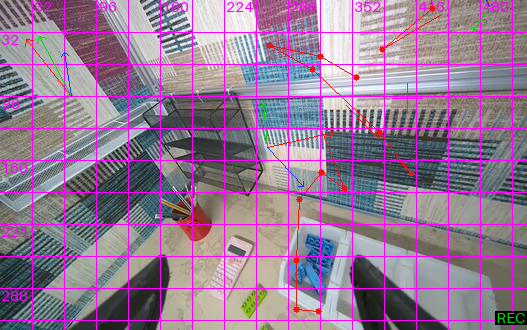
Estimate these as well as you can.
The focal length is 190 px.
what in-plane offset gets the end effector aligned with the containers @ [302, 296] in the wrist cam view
right: 0.098 m and down: 0.357 m
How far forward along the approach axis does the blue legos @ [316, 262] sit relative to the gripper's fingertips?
0.241 m
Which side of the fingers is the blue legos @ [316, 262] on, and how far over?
right: 0.142 m
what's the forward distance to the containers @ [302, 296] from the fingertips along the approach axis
0.187 m
